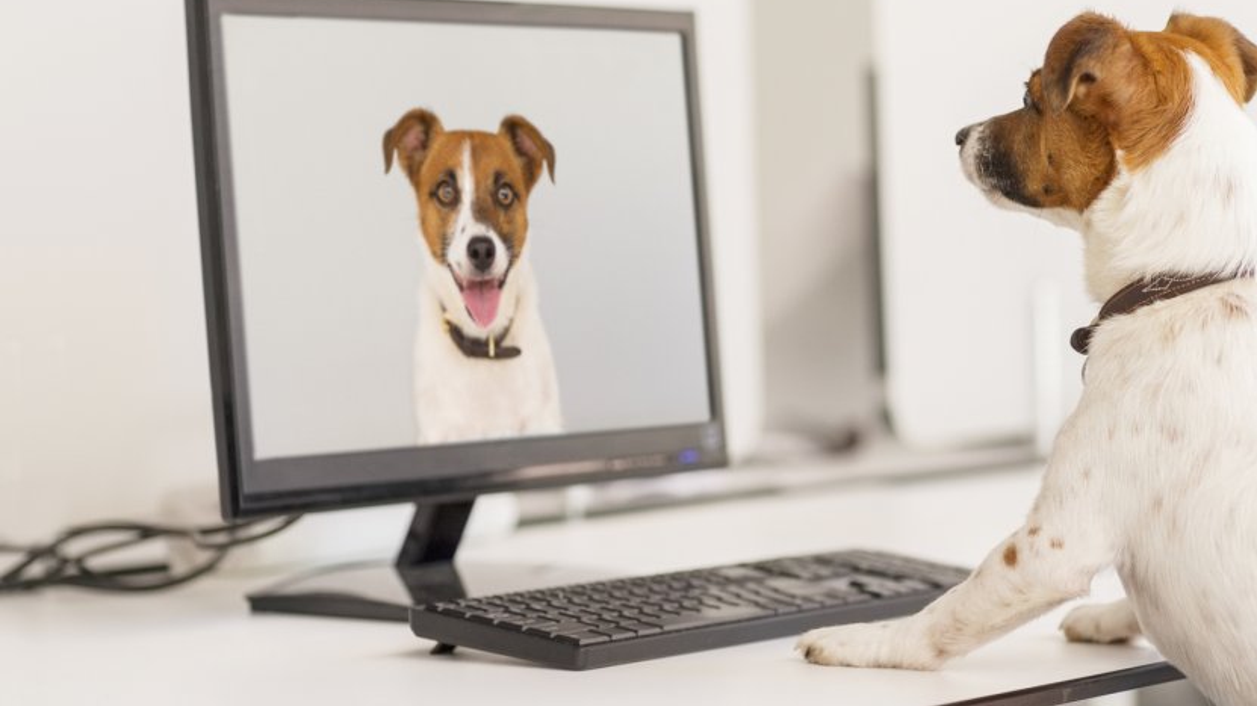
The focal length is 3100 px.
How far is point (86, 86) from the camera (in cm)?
224.8
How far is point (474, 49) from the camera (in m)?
2.144
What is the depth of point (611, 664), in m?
1.870
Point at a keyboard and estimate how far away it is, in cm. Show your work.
Pixel: (682, 610)
Edges: (421, 637), (965, 572)
Size in pixels = sqrt((965 - 421)^2 + (637 - 572)^2) = 548 px
Physical size ≈ 34.6 cm
Distance from the camera = focal length * physical size / size in pixels = 3100 * 34.6 / 548 = 195.7 cm
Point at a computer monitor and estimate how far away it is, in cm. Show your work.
Pixel: (443, 262)
Edges: (443, 0), (448, 593)
Size in pixels = sqrt((448 - 443)^2 + (593 - 0)^2) = 593 px
Physical size ≈ 40.5 cm
Distance from the camera = focal length * physical size / size in pixels = 3100 * 40.5 / 593 = 211.7 cm
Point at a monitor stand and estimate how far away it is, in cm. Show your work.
Pixel: (403, 575)
Edges: (247, 600), (599, 575)
Size in pixels = sqrt((599 - 247)^2 + (600 - 575)^2) = 353 px
Physical size ≈ 24.3 cm
Distance from the camera = focal length * physical size / size in pixels = 3100 * 24.3 / 353 = 213.4 cm
